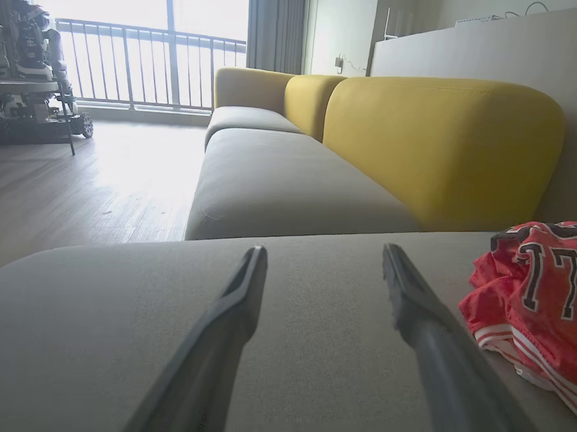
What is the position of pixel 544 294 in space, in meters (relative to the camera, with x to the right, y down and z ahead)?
(0.202, 0.064, 0.210)

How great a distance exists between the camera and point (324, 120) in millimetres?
1650

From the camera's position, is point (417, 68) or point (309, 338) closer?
point (309, 338)

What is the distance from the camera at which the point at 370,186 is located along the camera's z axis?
2.742 ft

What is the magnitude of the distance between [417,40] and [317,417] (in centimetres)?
150.4

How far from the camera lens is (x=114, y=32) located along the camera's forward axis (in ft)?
9.558

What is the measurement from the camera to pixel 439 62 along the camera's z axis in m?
1.100

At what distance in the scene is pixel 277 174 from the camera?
84.4cm

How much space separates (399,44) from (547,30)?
810mm

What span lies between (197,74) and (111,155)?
5.244 ft

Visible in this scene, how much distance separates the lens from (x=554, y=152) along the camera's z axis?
637mm

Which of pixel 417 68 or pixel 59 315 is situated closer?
pixel 59 315

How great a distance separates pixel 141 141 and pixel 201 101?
1084 millimetres

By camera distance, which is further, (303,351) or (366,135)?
(366,135)

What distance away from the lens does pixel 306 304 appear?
1.113ft

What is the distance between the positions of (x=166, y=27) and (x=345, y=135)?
2703 mm

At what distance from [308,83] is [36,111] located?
1.972 metres

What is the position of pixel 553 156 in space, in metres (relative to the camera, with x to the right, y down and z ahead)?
(0.652, -0.147, 0.641)

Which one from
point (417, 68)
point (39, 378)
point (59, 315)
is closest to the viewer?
point (39, 378)

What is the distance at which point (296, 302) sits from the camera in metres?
0.343

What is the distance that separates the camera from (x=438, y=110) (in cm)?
71.7

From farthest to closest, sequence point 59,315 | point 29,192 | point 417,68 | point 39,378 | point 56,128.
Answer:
point 56,128 > point 29,192 > point 417,68 > point 59,315 > point 39,378

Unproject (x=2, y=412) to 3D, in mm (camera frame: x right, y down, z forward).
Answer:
(-217, 149, 231)
